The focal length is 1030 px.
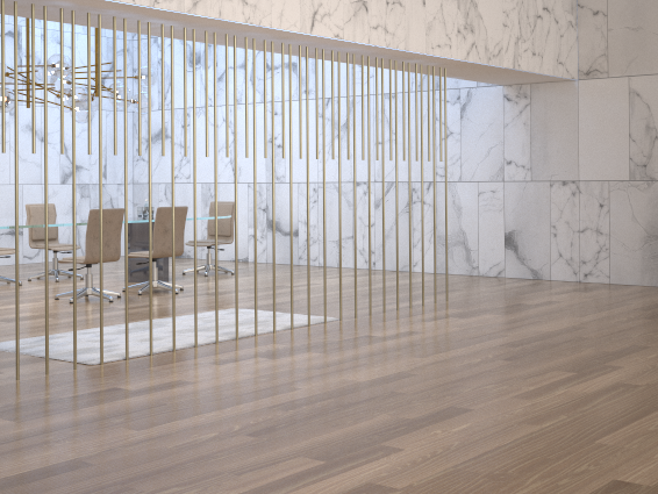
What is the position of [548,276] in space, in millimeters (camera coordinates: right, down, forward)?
(2745, 353, 13357)

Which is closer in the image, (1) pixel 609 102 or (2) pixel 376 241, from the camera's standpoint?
(1) pixel 609 102

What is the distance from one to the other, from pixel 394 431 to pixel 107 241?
6267 mm

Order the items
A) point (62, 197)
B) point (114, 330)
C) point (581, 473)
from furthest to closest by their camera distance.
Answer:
point (62, 197)
point (114, 330)
point (581, 473)

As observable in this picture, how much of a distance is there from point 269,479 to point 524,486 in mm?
1064

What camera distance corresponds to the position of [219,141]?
16506 mm

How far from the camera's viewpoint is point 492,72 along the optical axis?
39.1 feet

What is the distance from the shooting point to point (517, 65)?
11.6 metres

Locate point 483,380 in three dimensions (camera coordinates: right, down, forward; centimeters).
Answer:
(97, 84, 672)

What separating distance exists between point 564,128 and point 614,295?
250cm

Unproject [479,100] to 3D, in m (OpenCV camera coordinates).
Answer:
(1.98, -1.94, 13.76)

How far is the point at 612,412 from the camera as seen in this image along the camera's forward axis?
19.2ft

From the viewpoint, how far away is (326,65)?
15178mm

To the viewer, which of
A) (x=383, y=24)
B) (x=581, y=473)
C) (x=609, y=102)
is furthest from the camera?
(x=609, y=102)

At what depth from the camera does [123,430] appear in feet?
17.4

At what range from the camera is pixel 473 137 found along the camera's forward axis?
13840 millimetres

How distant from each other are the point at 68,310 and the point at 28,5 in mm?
4024

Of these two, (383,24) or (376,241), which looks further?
(376,241)

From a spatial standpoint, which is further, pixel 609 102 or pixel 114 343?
pixel 609 102

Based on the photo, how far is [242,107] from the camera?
53.0ft

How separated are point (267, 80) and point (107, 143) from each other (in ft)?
10.6

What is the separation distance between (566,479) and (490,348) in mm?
3461

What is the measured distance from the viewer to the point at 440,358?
296 inches
